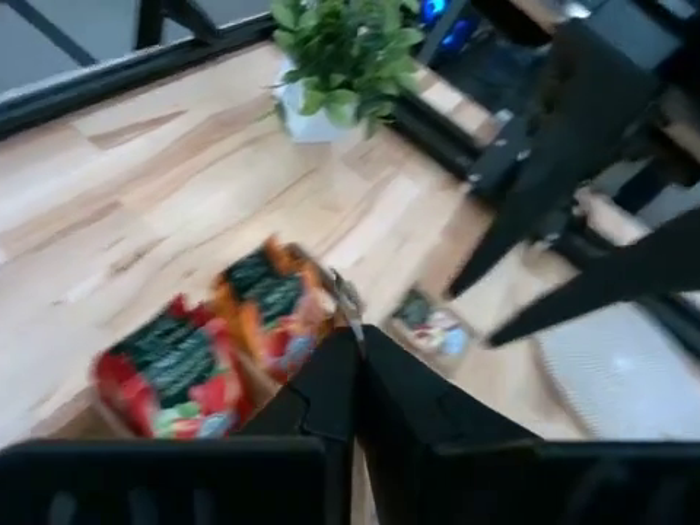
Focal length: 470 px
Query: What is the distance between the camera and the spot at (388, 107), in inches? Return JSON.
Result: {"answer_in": 17.4}
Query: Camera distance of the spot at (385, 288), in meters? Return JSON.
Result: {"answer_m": 0.427}
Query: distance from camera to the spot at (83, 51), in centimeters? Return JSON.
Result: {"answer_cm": 164.3}
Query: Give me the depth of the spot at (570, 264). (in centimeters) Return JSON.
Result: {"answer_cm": 56.9}
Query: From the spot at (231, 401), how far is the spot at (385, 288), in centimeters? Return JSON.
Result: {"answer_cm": 19.5}
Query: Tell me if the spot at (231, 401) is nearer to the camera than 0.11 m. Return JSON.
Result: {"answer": false}
